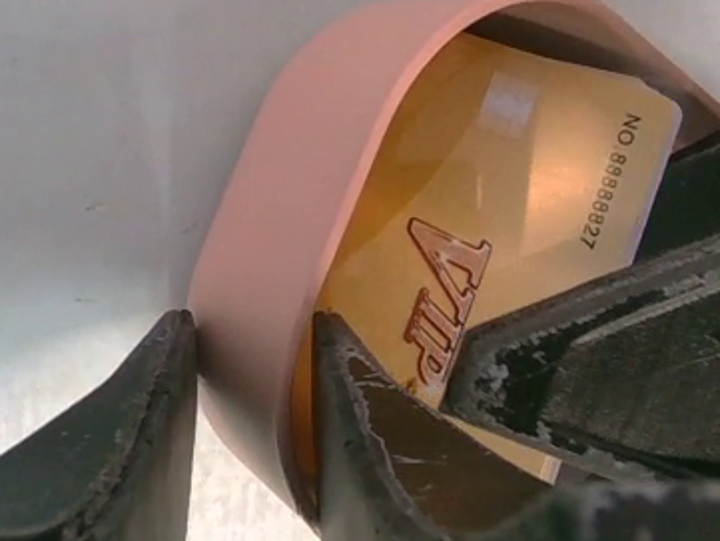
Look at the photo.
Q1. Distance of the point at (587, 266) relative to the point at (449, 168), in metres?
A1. 0.029 metres

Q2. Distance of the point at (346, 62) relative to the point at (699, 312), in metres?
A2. 0.062 metres

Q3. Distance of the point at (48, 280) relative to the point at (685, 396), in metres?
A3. 0.100 metres

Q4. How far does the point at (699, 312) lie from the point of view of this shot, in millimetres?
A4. 117 millimetres

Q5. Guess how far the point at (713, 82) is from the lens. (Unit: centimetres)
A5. 24.0 centimetres

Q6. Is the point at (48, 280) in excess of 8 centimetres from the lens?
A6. Yep

